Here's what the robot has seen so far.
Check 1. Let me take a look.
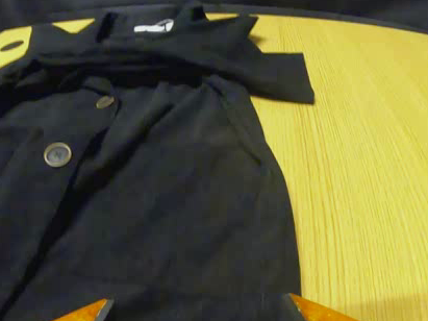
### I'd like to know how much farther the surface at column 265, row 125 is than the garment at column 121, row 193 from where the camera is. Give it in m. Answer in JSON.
{"estimate_m": 0.070}

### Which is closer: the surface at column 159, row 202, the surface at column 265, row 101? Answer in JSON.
{"estimate": "surface at column 159, row 202"}

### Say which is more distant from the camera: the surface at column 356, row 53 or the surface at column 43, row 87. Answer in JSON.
{"estimate": "surface at column 356, row 53"}

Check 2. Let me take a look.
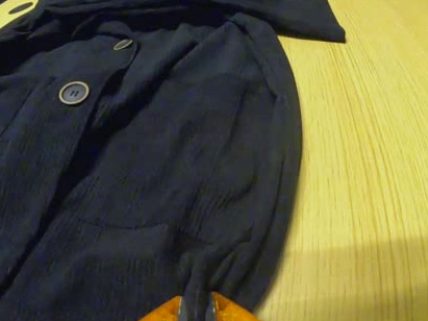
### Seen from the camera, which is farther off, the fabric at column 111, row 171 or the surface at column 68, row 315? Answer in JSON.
{"estimate": "fabric at column 111, row 171"}

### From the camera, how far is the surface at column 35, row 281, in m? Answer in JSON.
{"estimate_m": 0.140}

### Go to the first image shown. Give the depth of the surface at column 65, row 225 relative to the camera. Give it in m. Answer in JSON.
{"estimate_m": 0.206}

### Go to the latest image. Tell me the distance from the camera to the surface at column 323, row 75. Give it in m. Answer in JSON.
{"estimate_m": 0.253}

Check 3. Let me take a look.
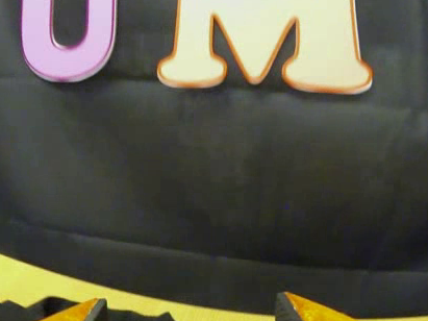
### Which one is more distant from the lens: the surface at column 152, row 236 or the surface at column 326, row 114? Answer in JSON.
{"estimate": "surface at column 152, row 236"}

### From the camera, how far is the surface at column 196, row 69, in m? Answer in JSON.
{"estimate_m": 0.572}

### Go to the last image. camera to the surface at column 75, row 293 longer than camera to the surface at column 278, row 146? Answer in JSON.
{"estimate": false}

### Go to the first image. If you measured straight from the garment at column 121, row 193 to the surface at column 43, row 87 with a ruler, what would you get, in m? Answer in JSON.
{"estimate_m": 0.198}

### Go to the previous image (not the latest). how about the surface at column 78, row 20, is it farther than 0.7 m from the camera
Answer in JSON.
{"estimate": false}

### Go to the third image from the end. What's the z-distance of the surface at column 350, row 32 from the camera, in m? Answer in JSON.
{"estimate_m": 0.542}

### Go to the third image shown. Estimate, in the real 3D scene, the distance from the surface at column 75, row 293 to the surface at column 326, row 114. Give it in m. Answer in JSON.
{"estimate_m": 0.496}

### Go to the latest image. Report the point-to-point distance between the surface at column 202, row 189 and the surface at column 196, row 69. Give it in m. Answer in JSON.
{"estimate_m": 0.235}

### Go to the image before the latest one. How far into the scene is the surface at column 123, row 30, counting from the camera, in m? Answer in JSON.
{"estimate_m": 0.310}

